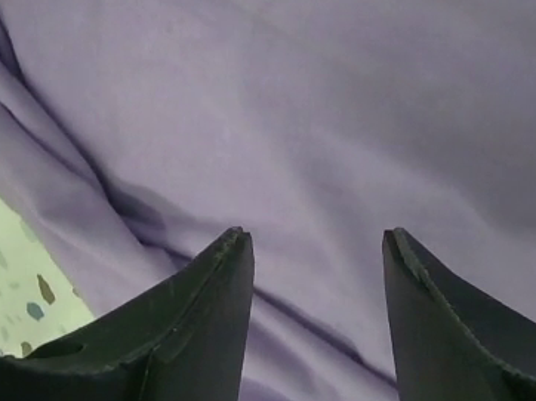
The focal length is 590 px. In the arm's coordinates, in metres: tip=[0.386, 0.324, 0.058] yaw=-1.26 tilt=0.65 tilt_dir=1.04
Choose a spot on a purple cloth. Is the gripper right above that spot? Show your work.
Purple cloth: at (185, 24)
Where the gripper would land: (378, 175)
Gap right in the image ≈ -0.069 m
Gap up in the image ≈ 0.042 m
Image right, in the arm's axes = (cos(yaw), sin(yaw)) = (cos(-1.26), sin(-1.26)) = (0.306, -0.952)
Image up, in the arm's axes = (-sin(yaw), cos(yaw)) = (0.952, 0.306)
Move = gap right × image right + gap up × image up = -0.069 × (0.306, -0.952) + 0.042 × (0.952, 0.306) = (0.019, 0.079) m
Target = tip + move = (0.386, 0.324) + (0.019, 0.079) = (0.405, 0.403) m
Length of the move = √(0.019² + 0.079²) = 0.081 m
Lined up (within 0.02 m)? 0.081 ≥ 0.02, so no
